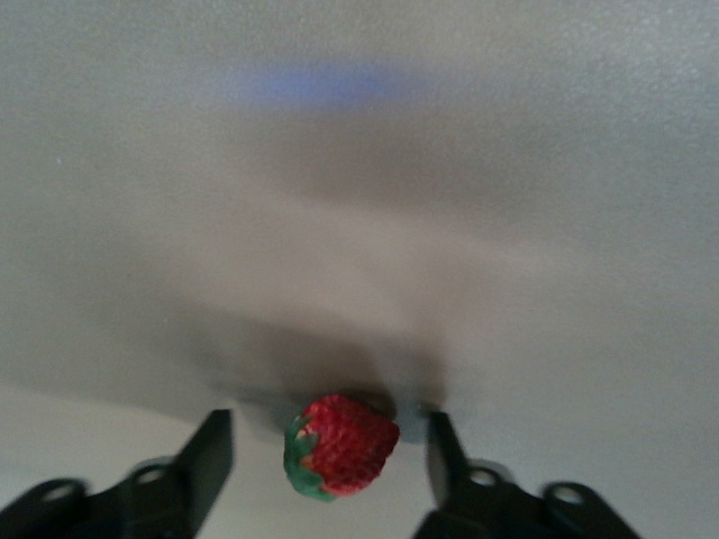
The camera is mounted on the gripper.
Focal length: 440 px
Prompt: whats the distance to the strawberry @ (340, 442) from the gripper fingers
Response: approx 3.2 centimetres

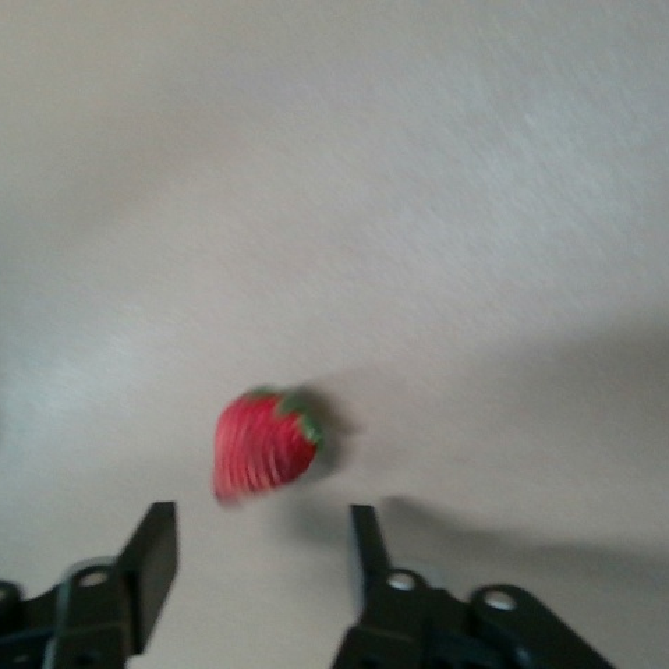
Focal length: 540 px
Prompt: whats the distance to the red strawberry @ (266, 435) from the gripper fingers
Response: approx 3.1 centimetres

